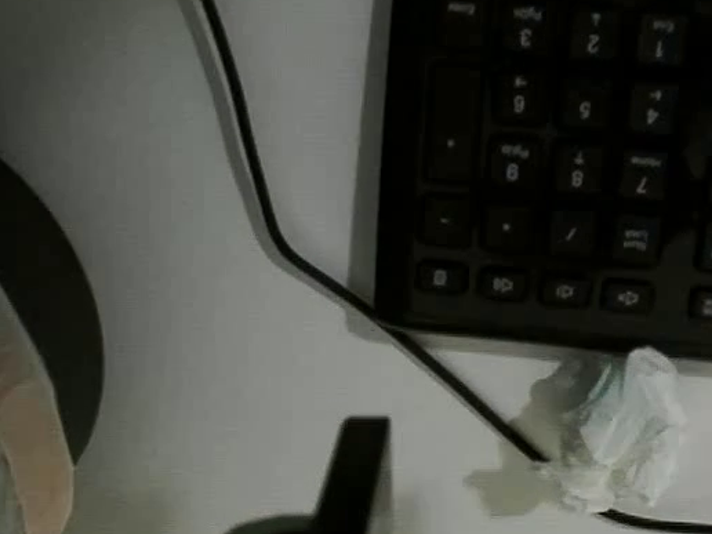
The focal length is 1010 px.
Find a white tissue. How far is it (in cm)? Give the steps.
Position in the image: (614, 469)
Opposite edges: (597, 513), (638, 349)
Span in the image = sqrt((638 - 597)^2 + (513 - 349)^2) = 169 px
Real span: about 5.2 cm
Distance from the camera = focal length * real span / span in the image = 1010 * 5.2 / 169 = 31.1 cm
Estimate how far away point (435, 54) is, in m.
0.293
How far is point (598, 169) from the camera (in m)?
0.294
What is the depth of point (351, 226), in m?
0.329
